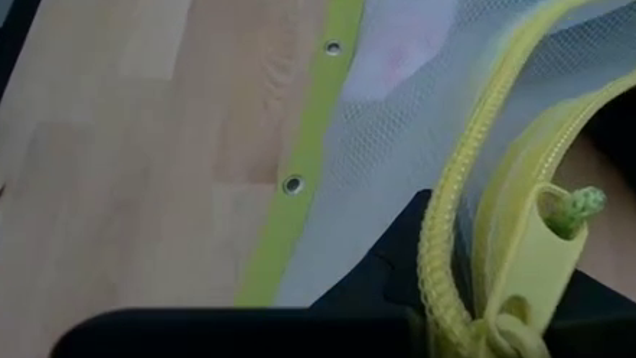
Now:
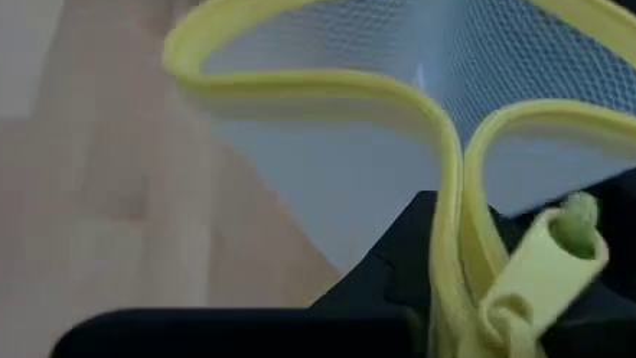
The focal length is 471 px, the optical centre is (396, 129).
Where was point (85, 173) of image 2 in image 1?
[221, 134]
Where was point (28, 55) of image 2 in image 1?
[169, 19]
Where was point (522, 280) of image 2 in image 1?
on the gripper
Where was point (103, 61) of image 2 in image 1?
[235, 21]
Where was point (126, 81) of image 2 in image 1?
[256, 40]
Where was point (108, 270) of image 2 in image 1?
[243, 233]
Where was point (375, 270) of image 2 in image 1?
on the gripper
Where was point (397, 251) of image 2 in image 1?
on the gripper
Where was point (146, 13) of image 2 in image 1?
out of view
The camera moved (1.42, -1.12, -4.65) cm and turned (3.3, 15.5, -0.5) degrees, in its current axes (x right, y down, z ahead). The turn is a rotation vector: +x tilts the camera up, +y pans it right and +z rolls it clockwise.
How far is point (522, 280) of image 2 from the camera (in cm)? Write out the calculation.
Match in image 1: it moves with the camera, so can't triangulate
Depth ≈ 6.4 cm
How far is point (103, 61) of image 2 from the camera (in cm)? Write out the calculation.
Match in image 1: (235, 21)
Lens distortion: small
Without the rotation = (235, 21) rotated by (-3.3, -15.5, 0.5) degrees = (78, 34)
Disparity in y = 34 - 61 = -27 px
Pixels from centre = 34 - 129 = -95 px
Depth = (focal length × move down - pixels from centre × move ahead) / disparity = (471 × (-1.12) - (-95) × (-4.65)) / (-27) = (-527.52 - 441.75) / (-27) = -969.27 / (-27) = 35.9 cm
